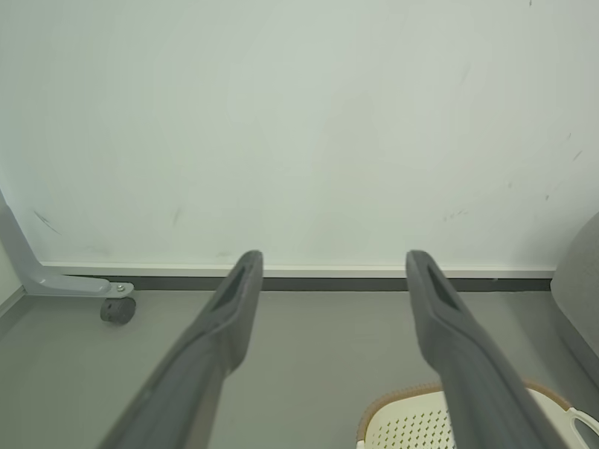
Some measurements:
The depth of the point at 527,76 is 23.6 in.
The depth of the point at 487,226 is 29.0 in.
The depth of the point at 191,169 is 27.2 in.
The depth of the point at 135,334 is 28.1 in.
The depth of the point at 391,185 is 27.4 in.
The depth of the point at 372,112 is 25.0 in.
